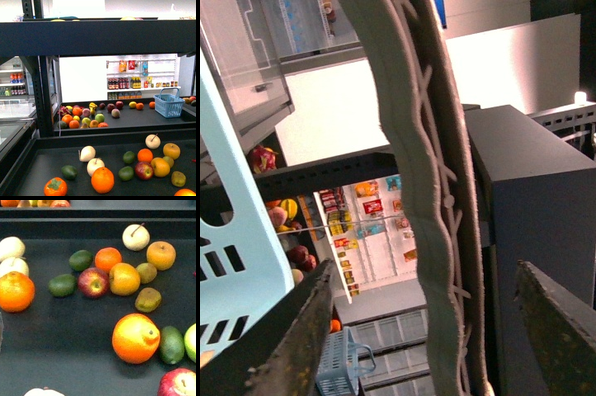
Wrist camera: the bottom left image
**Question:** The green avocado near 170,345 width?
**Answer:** around 4.8 cm

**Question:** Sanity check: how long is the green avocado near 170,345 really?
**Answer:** around 7.9 cm

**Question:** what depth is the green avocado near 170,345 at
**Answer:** around 58.0 cm

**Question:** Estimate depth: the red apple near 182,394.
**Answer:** around 46.9 cm

